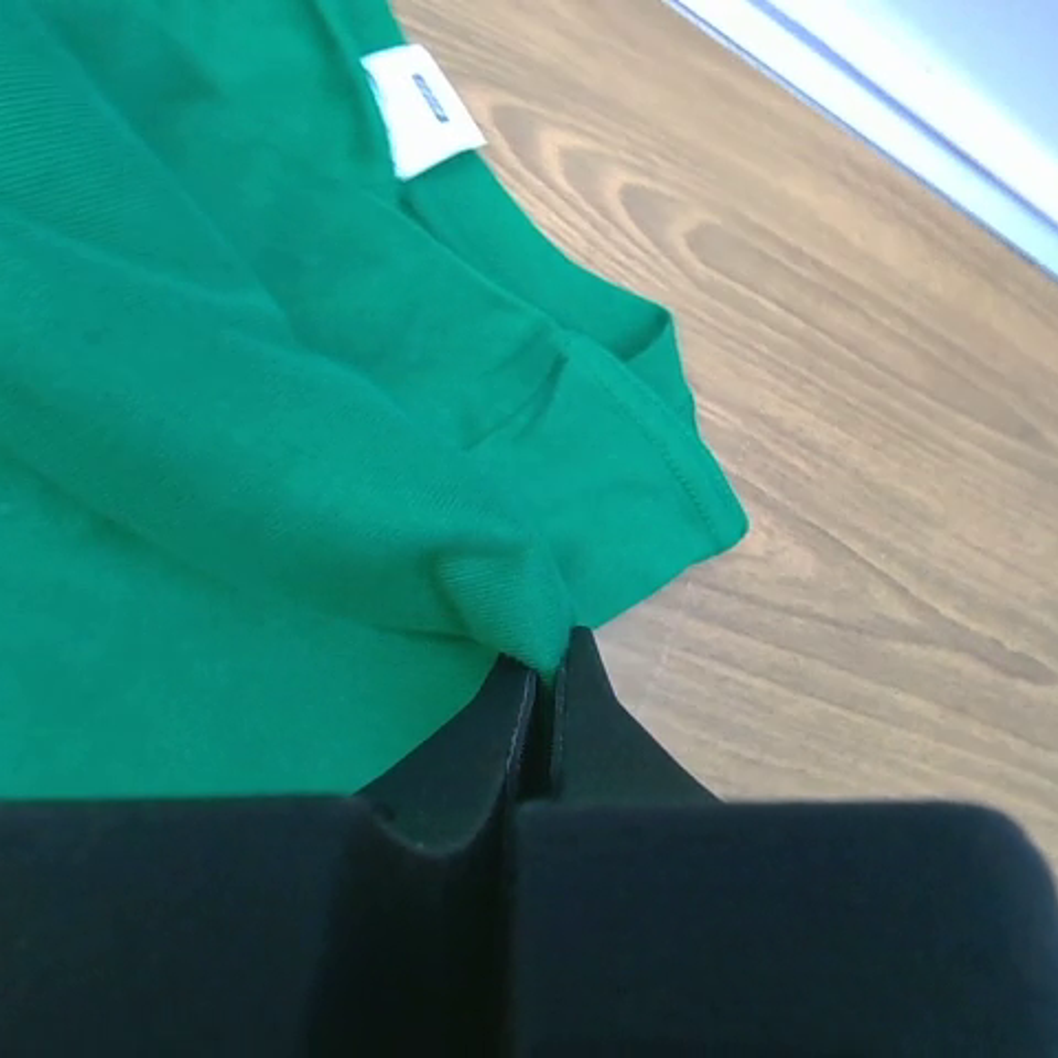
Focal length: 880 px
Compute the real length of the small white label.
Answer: 3.1 centimeters.
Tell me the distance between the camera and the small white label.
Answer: 22.5 centimeters.
